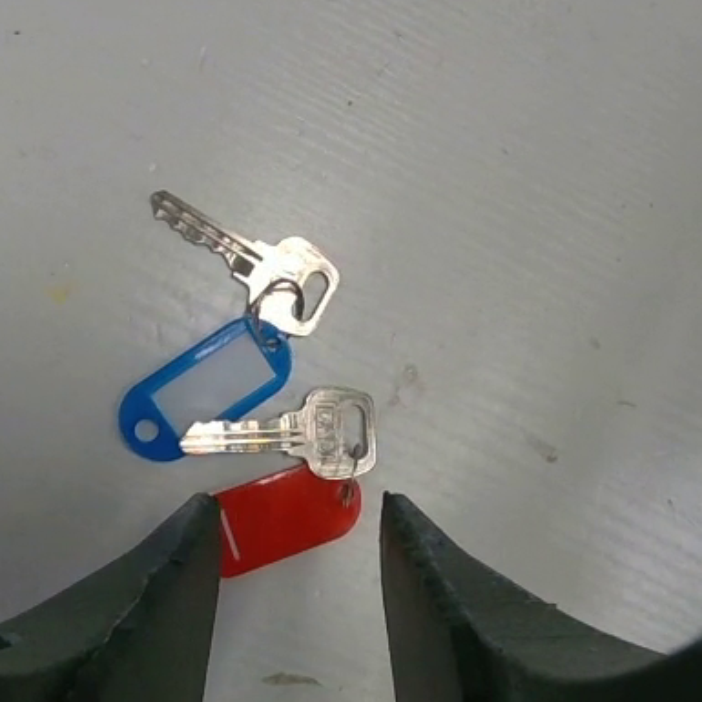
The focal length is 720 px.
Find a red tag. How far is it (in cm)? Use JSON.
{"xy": [289, 513], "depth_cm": 19.0}
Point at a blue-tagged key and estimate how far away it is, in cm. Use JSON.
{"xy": [239, 367], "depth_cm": 18.6}
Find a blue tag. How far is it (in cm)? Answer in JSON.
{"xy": [146, 431], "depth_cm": 18.2}
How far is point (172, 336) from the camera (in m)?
0.183
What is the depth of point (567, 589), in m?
0.211
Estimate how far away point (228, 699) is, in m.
0.189
